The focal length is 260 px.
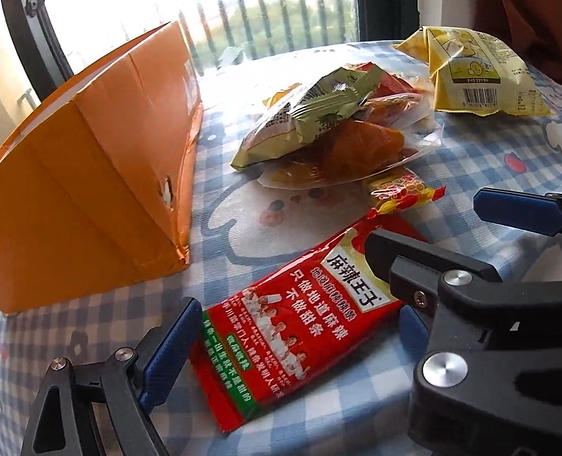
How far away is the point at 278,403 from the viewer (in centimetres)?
9.6

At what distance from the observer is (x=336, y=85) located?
0.478ft

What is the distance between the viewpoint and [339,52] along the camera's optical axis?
1.073 feet

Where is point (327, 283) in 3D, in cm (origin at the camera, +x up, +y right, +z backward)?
(-2.6, 2.1, -11.9)

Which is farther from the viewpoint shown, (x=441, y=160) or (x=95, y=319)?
(x=441, y=160)

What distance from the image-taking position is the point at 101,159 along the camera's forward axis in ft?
0.263

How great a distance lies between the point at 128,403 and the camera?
0.049 metres

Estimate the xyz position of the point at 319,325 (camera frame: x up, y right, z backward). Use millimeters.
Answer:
(-43, 16, -108)

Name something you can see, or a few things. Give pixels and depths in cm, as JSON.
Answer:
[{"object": "orange box", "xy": [83, 187], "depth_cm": 8.6}, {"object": "red packet", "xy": [296, 336], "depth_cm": 10.6}]

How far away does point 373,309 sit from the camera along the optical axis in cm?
10.7

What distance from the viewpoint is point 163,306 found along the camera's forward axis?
13.9 centimetres

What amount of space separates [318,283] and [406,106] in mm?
141

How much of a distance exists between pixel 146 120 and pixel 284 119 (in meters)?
0.077

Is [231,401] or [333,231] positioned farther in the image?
[333,231]

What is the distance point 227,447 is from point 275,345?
52 millimetres

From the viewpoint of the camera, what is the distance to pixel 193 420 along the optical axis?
9.8cm

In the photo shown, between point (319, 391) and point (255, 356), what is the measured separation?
3.2 cm

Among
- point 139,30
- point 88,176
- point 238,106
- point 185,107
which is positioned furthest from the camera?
point 139,30
